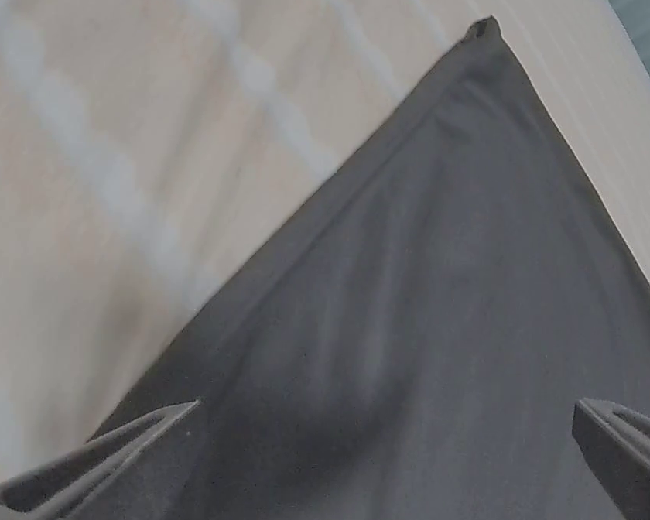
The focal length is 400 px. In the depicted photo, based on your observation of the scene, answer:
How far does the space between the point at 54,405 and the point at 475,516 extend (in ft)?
0.61

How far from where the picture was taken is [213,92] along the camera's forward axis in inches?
5.94

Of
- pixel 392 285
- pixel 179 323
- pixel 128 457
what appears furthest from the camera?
pixel 392 285

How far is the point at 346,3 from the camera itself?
200 mm

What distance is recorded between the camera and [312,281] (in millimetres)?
156

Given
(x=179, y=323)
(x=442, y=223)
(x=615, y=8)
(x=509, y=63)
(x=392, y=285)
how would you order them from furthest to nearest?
1. (x=615, y=8)
2. (x=509, y=63)
3. (x=442, y=223)
4. (x=392, y=285)
5. (x=179, y=323)

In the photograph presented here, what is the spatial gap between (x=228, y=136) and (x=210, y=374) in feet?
0.29

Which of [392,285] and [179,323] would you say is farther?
[392,285]

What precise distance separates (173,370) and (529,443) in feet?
0.64

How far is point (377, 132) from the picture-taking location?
0.610 feet

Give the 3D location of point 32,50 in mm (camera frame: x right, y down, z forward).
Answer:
(-106, -69, 115)

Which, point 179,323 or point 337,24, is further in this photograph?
point 337,24

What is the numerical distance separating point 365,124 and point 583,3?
702mm

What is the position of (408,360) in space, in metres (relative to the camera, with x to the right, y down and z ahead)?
(0.035, 0.044, 0.172)

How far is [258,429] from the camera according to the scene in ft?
0.44

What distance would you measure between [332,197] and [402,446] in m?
0.11

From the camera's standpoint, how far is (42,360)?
0.11m

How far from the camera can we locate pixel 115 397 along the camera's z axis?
0.12 m

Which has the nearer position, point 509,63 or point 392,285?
point 392,285

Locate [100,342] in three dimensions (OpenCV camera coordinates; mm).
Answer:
(-69, 26, 118)

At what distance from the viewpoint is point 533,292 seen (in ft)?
0.76

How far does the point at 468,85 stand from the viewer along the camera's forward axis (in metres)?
0.24

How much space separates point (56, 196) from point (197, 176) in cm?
4.9
